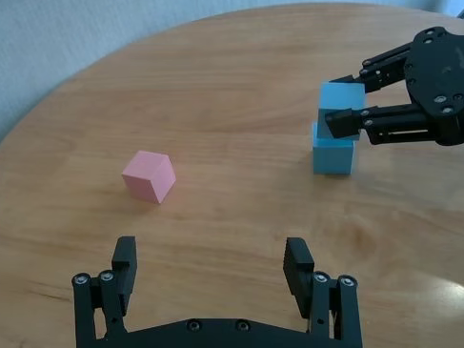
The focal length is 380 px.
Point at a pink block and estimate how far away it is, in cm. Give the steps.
Position in the image: (148, 174)
Edge pixels: (135, 196), (162, 155)
Size in the image = √((162 - 135)² + (196 - 155)²) = 49 px
Physical size ≈ 4.3 cm
Depth = focal length · physical size / size in the image = 380 · 4.3 / 49 = 33.3 cm
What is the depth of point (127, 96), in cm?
46.4
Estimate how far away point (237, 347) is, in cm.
10.1
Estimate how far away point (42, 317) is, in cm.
26.1
